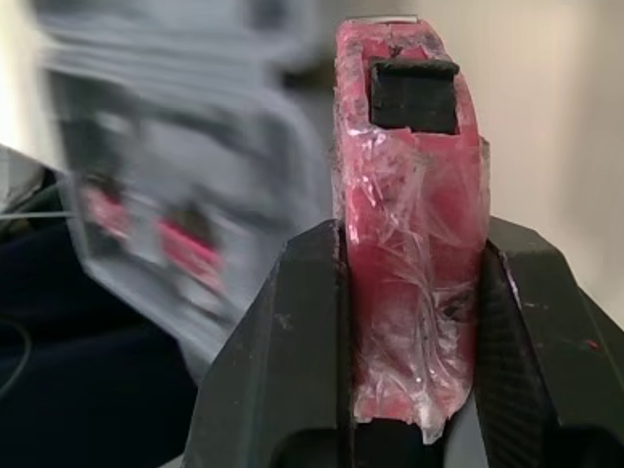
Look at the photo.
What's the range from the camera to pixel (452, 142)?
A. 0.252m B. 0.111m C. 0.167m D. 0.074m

D. 0.074m

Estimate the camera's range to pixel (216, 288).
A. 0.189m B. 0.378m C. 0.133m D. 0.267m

D. 0.267m

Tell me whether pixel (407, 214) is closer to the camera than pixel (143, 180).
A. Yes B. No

A. Yes

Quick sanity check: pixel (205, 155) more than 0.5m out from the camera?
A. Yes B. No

B. No

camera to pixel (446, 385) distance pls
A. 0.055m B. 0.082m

B. 0.082m

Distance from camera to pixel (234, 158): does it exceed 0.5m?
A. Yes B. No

B. No

